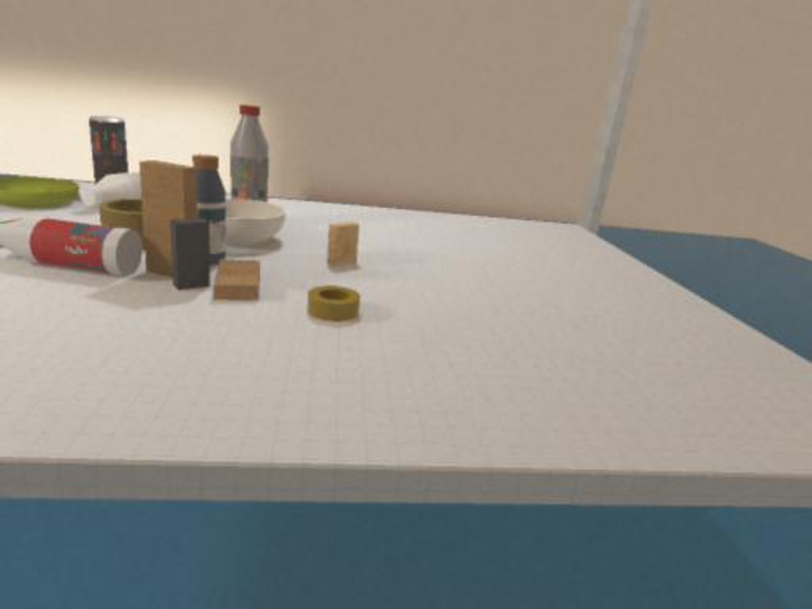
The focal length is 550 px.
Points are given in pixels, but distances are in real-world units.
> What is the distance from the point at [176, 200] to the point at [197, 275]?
8.2 centimetres.
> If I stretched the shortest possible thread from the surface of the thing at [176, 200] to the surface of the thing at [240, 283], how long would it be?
2.2 centimetres.
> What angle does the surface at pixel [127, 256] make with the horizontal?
90°.
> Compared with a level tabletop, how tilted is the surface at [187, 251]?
90°.
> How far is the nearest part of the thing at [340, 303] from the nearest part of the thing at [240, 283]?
5.3 centimetres.
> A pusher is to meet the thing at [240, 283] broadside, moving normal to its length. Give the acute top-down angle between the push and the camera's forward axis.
77°.
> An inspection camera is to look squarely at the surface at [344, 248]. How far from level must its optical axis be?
0°.
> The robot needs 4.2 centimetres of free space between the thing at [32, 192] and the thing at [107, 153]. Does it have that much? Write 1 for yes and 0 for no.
0
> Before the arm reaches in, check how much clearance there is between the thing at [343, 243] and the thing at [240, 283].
10.0 centimetres.
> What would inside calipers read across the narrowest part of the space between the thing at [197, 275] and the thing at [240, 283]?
0.7 centimetres.
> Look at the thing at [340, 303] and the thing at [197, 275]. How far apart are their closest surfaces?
11.8 centimetres.
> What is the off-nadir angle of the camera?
69°.
